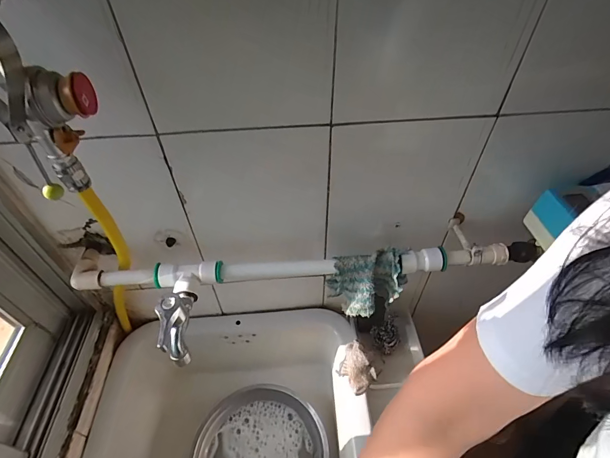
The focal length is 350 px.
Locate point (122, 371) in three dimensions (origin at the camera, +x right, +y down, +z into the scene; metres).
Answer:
(-0.394, 0.307, 0.747)

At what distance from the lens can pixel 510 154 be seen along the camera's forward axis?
1.597 ft

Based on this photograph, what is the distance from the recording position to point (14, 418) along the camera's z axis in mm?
488

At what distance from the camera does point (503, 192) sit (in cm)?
54.3

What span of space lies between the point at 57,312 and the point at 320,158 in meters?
0.51

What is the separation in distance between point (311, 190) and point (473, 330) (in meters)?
0.30

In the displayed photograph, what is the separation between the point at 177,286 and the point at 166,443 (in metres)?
0.50

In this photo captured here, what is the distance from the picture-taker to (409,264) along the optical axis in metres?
0.49

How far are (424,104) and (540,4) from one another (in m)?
0.19

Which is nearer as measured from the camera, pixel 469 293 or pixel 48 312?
pixel 48 312

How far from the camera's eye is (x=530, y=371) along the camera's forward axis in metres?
0.25

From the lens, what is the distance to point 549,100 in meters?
0.42

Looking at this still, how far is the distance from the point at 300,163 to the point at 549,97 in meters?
0.31

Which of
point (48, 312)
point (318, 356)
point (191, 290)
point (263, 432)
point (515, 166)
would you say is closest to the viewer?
point (191, 290)

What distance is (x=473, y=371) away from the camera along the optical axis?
31.7 centimetres

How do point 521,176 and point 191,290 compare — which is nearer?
point 191,290

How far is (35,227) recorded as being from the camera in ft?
1.55

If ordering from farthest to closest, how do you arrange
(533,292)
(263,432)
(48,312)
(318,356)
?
(318,356) → (263,432) → (48,312) → (533,292)

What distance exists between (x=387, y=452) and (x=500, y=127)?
40.0cm

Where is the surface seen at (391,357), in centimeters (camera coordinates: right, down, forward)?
(16.7, 24.7, 66.9)

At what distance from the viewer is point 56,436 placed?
0.51 metres

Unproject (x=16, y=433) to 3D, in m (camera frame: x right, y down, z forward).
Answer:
(-0.404, 0.287, 0.487)

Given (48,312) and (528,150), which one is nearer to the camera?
(528,150)
